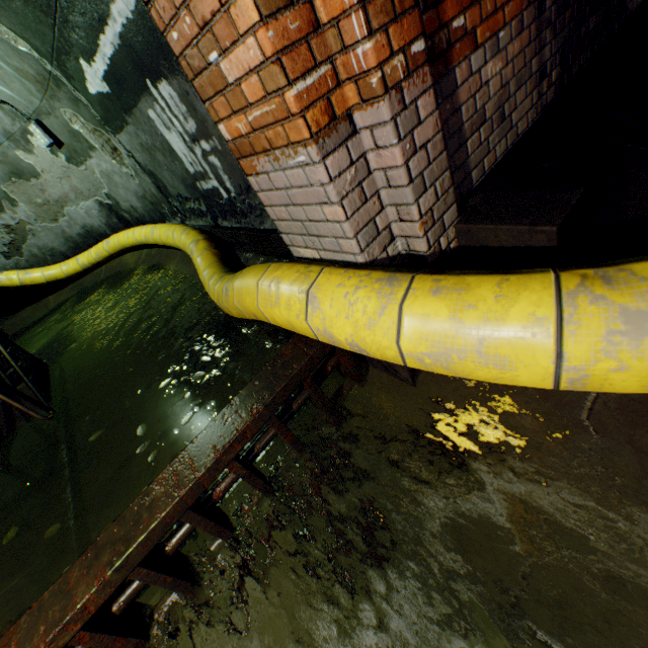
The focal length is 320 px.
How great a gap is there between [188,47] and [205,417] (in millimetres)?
2682

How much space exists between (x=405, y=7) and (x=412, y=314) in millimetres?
1170

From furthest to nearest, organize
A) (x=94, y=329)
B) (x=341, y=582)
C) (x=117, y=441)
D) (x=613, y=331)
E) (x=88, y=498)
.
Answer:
1. (x=94, y=329)
2. (x=117, y=441)
3. (x=88, y=498)
4. (x=341, y=582)
5. (x=613, y=331)

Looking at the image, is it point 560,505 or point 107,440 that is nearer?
point 560,505

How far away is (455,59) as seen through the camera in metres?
1.63

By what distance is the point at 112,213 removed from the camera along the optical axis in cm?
738

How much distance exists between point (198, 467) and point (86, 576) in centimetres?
63

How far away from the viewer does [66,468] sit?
3.19m

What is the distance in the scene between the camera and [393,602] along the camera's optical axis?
1.52 metres

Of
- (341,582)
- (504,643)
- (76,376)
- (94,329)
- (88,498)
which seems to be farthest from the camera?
(94,329)

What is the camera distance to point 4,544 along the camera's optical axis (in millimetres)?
2715

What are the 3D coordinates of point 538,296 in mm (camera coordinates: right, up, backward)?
(671, 87, -1016)

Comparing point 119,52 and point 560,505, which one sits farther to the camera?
point 119,52

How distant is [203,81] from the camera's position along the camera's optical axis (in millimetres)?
1475

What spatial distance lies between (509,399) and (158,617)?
86.7 inches

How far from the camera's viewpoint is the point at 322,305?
151 cm

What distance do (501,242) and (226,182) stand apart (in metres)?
3.05

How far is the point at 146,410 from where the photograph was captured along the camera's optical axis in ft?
11.6

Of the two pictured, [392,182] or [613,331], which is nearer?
[613,331]

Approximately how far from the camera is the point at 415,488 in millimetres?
1694

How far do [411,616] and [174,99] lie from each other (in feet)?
13.9

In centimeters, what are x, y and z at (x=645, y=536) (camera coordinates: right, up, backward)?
(120, -79, -121)

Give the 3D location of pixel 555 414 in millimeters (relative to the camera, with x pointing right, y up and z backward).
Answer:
(1109, -434, -1553)
